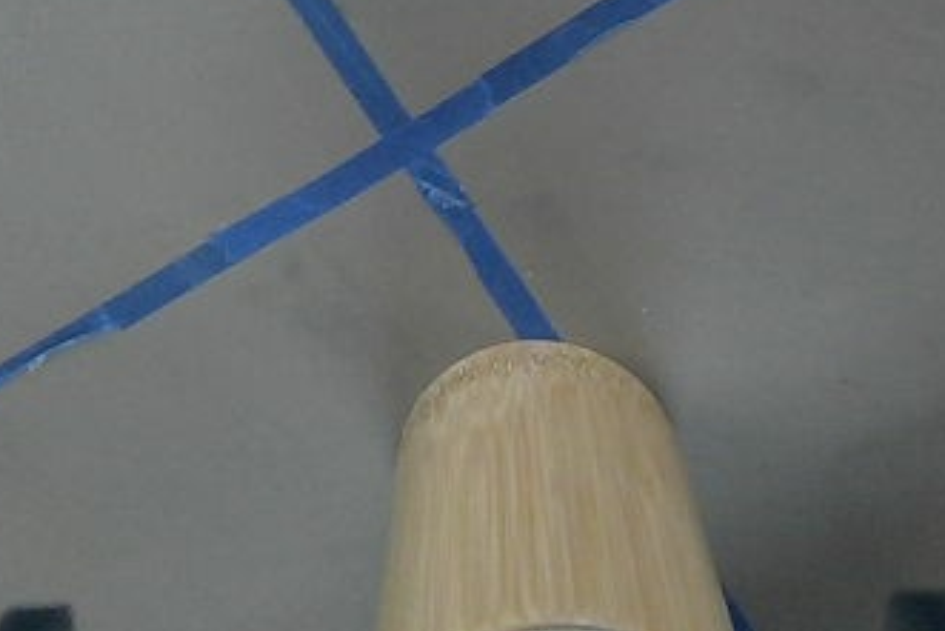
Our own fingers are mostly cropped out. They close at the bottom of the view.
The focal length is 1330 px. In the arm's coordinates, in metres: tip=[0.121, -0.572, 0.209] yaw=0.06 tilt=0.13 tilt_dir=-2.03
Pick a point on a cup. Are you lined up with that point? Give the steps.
Cup: pixel (543, 492)
Going straight down, the gripper lands at: (466, 189)
Gap right in the picture: about 0.016 m
Gap up in the picture: about -0.051 m
Picture right, in the arm's axes = (cos(yaw), sin(yaw)) = (cos(0.06), sin(0.06)) = (0.998, 0.060)
Picture up, in the arm's axes = (-sin(yaw), cos(yaw)) = (-0.060, 0.998)
Move = gap right * picture right + gap up * picture up = 0.016 * (0.998, 0.060) + (-0.051) * (-0.060, 0.998) = (0.019, -0.050) m
Goal = tip + move = (0.121, -0.572) + (0.019, -0.050) = (0.140, -0.622) m
Length of the move = sqrt(0.019^2 + (-0.050)^2) = 0.053 m
Lined up (within 0.02 m)? 0.053 >= 0.02, so no
